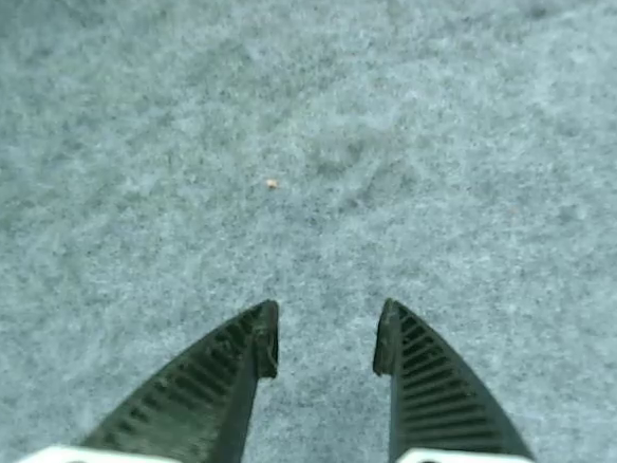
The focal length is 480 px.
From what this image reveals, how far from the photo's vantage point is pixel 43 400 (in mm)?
147

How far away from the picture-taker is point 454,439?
0.08m

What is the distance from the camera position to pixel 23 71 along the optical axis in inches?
6.08

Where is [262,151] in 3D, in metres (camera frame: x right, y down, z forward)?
(-0.014, -0.025, 0.149)

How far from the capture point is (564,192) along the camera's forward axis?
143 millimetres

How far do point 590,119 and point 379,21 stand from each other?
0.234 feet

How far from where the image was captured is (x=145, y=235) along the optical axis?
149 mm

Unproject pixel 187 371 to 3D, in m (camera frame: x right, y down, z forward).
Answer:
(-0.024, 0.028, 0.096)

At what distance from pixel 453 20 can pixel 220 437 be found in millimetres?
137

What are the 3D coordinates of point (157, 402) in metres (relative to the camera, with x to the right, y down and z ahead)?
(-0.028, 0.031, 0.088)

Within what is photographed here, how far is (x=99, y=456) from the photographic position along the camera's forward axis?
73 millimetres

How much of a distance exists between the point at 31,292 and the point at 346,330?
0.10 meters

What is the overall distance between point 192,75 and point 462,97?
8.5 cm

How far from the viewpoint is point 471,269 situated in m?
0.14

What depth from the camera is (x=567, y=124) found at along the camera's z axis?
5.71 inches

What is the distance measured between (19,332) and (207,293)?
0.196 ft

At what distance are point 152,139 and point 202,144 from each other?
0.02m

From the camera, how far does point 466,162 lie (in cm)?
14.5
